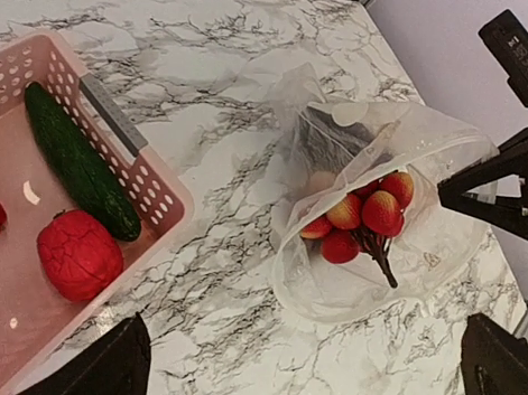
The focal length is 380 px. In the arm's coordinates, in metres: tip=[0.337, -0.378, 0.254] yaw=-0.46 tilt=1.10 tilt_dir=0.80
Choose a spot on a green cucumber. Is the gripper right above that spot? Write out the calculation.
Green cucumber: at (83, 172)
Where the gripper would land: (153, 350)
Gap right in the image ≈ -0.085 m
Gap up in the image ≈ 0.126 m
Image right, in the arm's axes = (cos(yaw), sin(yaw)) = (cos(-0.46), sin(-0.46)) = (0.896, -0.444)
Image up, in the arm's axes = (-sin(yaw), cos(yaw)) = (0.444, 0.896)
Move = gap right × image right + gap up × image up = -0.085 × (0.896, -0.444) + 0.126 × (0.444, 0.896) = (-0.020, 0.151) m
Goal = tip + move = (0.337, -0.378) + (-0.020, 0.151) = (0.317, -0.227) m
Distance to move = √((-0.020)² + 0.151²) = 0.152 m
Lined up (within 0.02 m)? 0.152 ≥ 0.02, so no
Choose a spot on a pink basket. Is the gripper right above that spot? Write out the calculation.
Pink basket: at (0, 317)
Where the gripper would land: (153, 350)
Gap right in the image ≈ -0.130 m
Gap up in the image ≈ -0.001 m
Image right, in the arm's axes = (cos(yaw), sin(yaw)) = (cos(-0.46), sin(-0.46)) = (0.896, -0.444)
Image up, in the arm's axes = (-sin(yaw), cos(yaw)) = (0.444, 0.896)
Move = gap right × image right + gap up × image up = -0.130 × (0.896, -0.444) + (-0.001) × (0.444, 0.896) = (-0.117, 0.057) m
Goal = tip + move = (0.337, -0.378) + (-0.117, 0.057) = (0.220, -0.321) m
Distance to move = √((-0.117)² + 0.057²) = 0.130 m
Lined up (within 0.02 m)? 0.130 ≥ 0.02, so no
